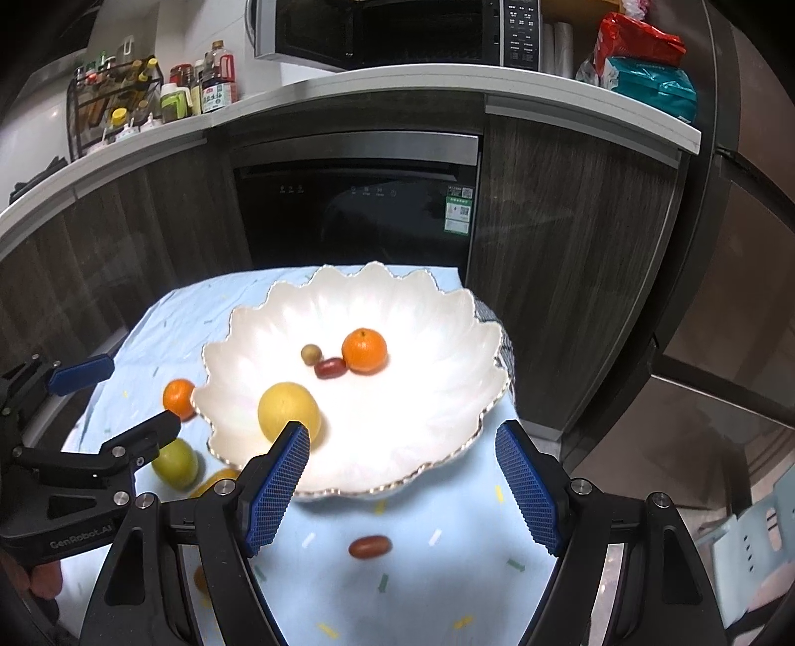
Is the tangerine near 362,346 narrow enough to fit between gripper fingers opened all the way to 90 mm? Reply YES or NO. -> YES.
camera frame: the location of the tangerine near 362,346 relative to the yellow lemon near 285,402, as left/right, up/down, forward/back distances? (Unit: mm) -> 52 mm right, 43 mm up and 77 mm forward.
